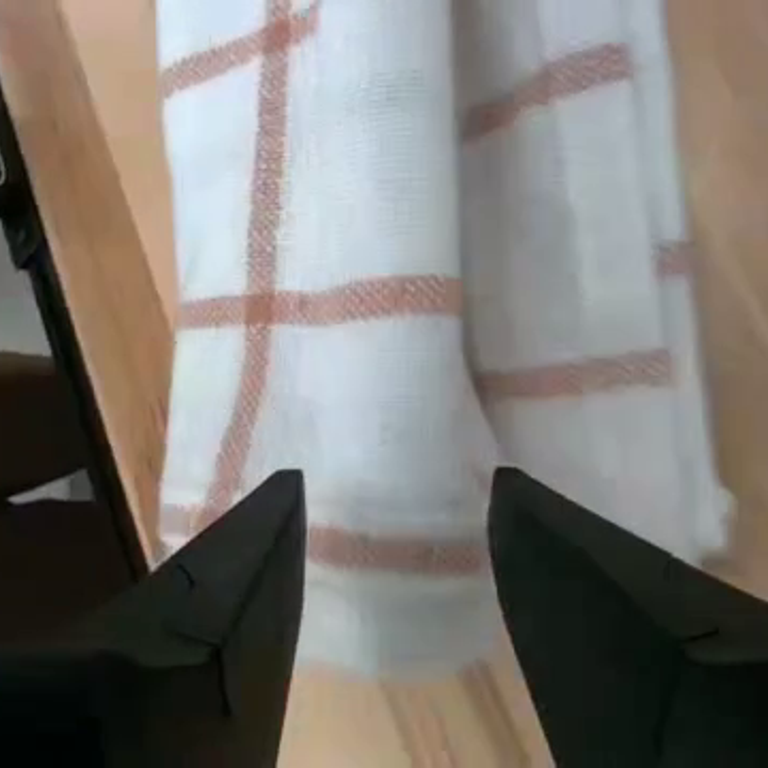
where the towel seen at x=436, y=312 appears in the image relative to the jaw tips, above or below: above
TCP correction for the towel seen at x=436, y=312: right by 7 mm, then up by 23 mm
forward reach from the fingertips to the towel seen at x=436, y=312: 31 mm
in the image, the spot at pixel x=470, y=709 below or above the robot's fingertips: below
